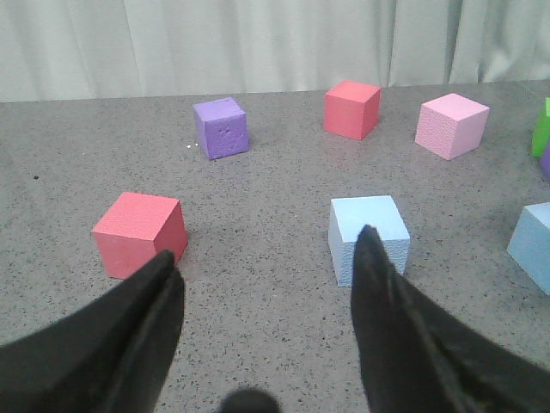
### Find the distance between the spot at [258, 46] and the camera. (Unit: m) Leave out the unit.
0.719

### Of the spot at [281, 184] and the spot at [83, 246], which one is farther from the camera?
spot at [281, 184]

### How far does the spot at [402, 83] lie from the point of view of this shot (m)? Leave out the unit.
0.766

### Work out whether the spot at [72, 235] or the spot at [83, 380] is the more distant one.
spot at [72, 235]

### How far is the spot at [79, 269] from where the picture was taken (m)? Leave out the unit.
0.429

### How far is the spot at [83, 246] from the spot at [281, 184] (m)? Leave out the unit.
0.237

